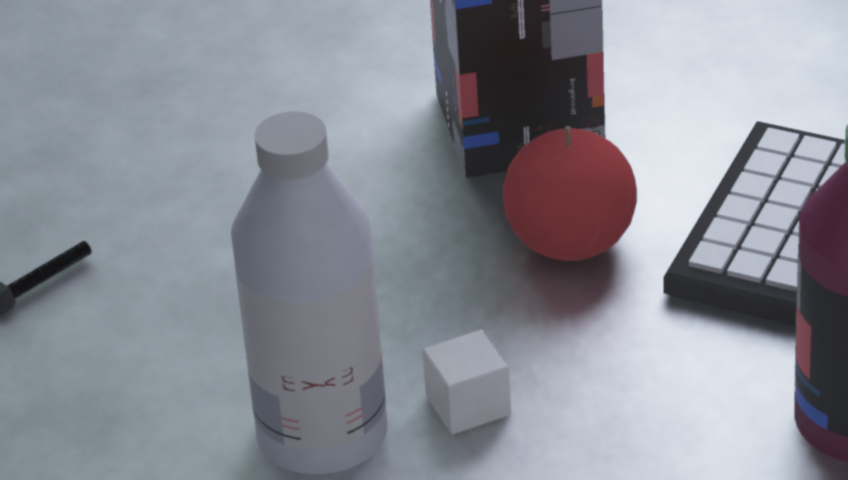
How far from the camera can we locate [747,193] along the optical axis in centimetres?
143.0

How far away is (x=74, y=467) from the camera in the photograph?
133.2 cm

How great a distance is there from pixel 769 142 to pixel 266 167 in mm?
325

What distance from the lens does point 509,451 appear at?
1.324 metres

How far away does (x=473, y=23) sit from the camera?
4.669ft

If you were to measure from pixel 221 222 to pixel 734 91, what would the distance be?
27.4 centimetres

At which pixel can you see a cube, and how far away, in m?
(467, 381), 1.318 m

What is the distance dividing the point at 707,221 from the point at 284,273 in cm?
26.0

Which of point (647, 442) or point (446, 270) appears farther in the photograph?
point (446, 270)

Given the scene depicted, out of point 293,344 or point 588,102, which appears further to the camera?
point 588,102

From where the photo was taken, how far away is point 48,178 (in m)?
1.500

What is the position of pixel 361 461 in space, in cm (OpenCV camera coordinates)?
(-2.8, 9.8, 132.3)

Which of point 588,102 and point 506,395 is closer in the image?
point 506,395

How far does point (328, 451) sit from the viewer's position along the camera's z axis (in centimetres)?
131.1

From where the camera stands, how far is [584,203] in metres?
1.387

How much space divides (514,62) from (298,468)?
24.5cm

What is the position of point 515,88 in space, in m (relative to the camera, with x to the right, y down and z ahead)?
(0.045, -0.074, 1.452)

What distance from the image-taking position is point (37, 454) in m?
1.340
